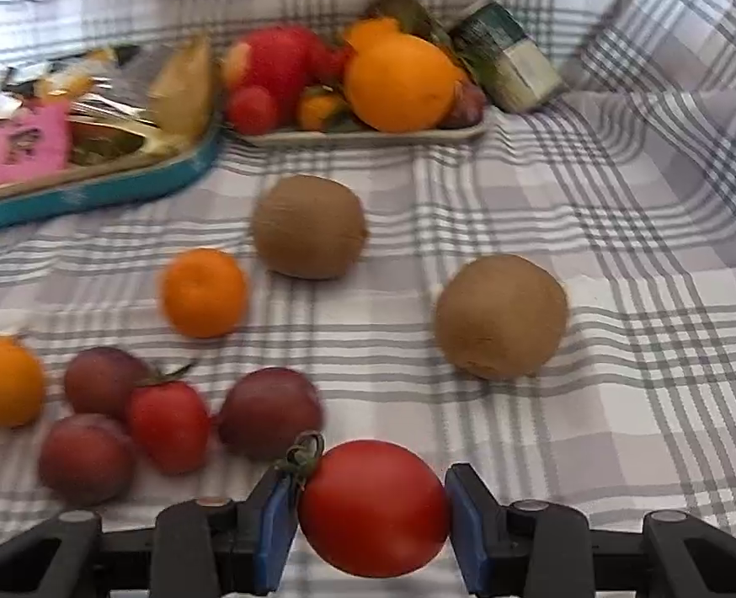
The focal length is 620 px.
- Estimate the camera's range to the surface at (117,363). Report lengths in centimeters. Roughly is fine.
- roughly 25 centimeters
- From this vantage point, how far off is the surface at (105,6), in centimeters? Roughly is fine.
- roughly 51 centimeters
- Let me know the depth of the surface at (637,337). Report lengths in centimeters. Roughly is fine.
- roughly 28 centimeters
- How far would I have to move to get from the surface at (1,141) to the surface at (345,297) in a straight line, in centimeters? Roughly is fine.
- roughly 29 centimeters
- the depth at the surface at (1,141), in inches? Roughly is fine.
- roughly 16 inches
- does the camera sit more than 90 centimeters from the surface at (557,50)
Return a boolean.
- false
